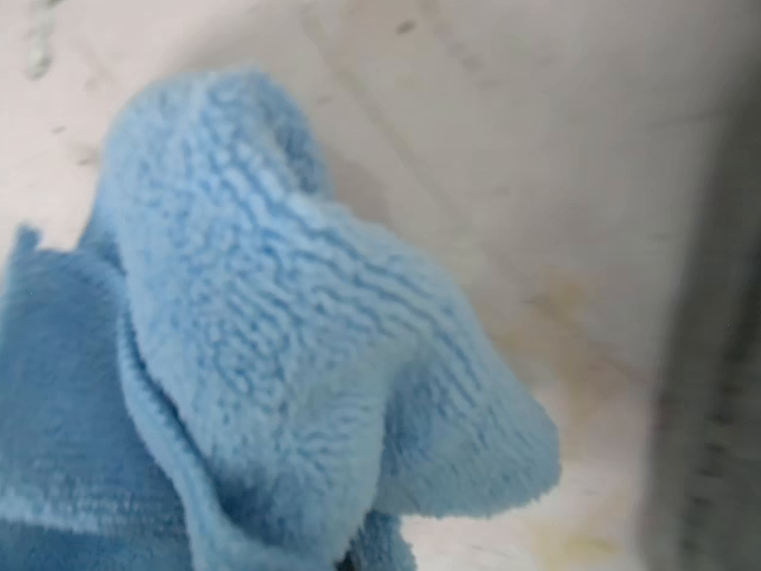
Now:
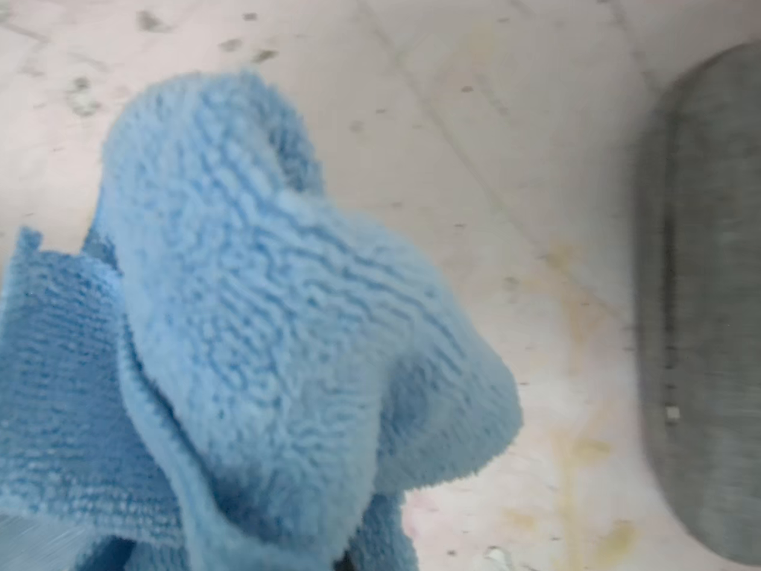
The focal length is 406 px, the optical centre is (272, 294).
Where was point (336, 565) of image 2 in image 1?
on the gripper
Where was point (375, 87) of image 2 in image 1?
[247, 34]
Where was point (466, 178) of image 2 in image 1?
[407, 183]
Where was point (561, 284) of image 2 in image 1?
[559, 340]
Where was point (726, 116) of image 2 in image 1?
out of view
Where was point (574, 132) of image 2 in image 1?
[597, 96]
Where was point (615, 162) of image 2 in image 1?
[668, 145]
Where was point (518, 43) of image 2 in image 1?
out of view
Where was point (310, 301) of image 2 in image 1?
moved
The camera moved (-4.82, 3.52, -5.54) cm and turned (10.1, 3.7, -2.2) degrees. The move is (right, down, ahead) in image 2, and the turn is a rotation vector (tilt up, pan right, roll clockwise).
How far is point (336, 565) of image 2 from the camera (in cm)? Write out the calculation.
Same point in image 1: it moves with the camera, so can't triangulate
Depth: about 6.9 cm
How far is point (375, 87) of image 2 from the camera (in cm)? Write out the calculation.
Same point in image 1: (247, 34)
Lens distortion: small, but non-square pixels can throw off triangulation
Depth: about 15.2 cm
